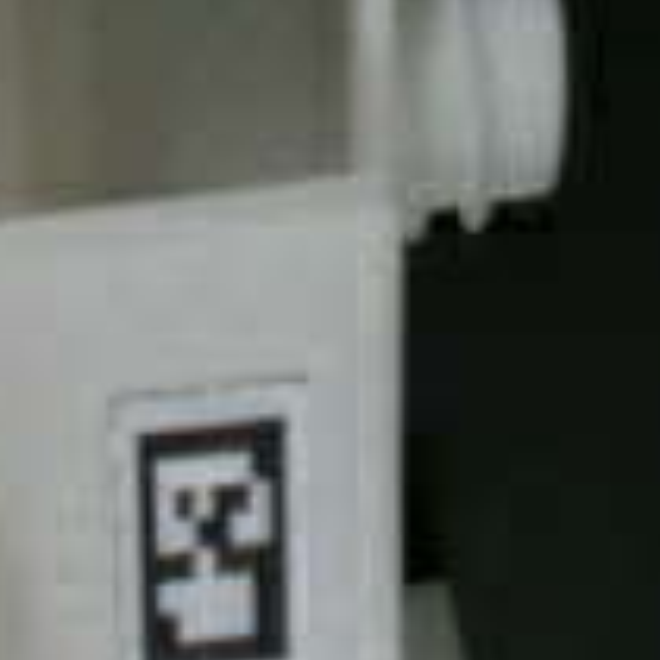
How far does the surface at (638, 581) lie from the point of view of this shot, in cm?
Roughly 20.3 centimetres from the viewpoint.
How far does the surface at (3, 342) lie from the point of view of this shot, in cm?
Roughly 13.8 centimetres from the viewpoint.
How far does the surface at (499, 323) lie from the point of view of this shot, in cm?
Roughly 19.1 centimetres from the viewpoint.
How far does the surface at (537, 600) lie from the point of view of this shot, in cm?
Roughly 20.2 centimetres from the viewpoint.
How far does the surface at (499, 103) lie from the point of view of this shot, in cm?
Roughly 14.6 centimetres from the viewpoint.
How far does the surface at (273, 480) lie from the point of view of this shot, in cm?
Roughly 14.5 centimetres from the viewpoint.
